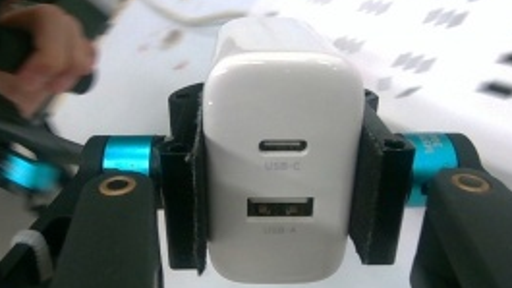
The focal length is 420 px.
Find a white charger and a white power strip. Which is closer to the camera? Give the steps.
White charger: pixel (283, 105), depth ~ 8.3 cm
White power strip: pixel (495, 51), depth ~ 16.7 cm
Comparison: 8.3 < 16.7
Closer to the camera: white charger
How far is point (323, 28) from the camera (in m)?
0.241
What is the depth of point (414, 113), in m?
0.178
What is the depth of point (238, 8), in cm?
37.3
